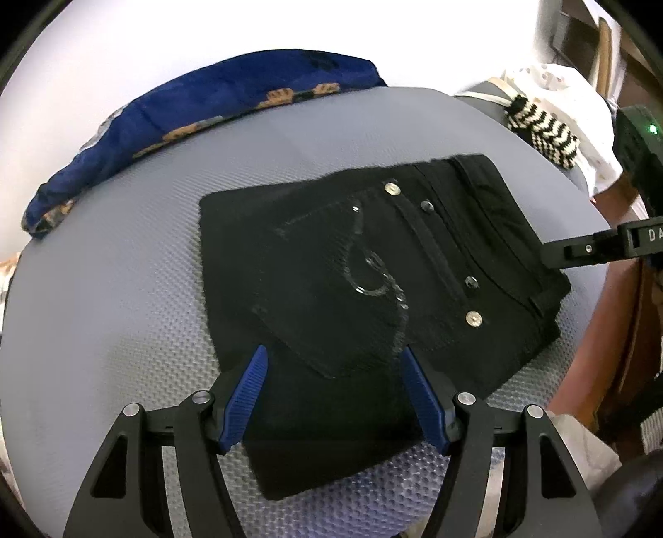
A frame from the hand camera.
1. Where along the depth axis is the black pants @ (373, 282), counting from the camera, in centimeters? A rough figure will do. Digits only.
16
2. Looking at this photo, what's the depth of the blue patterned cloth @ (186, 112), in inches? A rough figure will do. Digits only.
12
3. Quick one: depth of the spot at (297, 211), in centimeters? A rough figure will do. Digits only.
18
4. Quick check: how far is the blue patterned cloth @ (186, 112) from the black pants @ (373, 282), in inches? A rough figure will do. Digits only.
16
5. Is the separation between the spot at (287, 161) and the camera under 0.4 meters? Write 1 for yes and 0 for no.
1
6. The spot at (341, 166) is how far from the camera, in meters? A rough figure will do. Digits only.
0.28
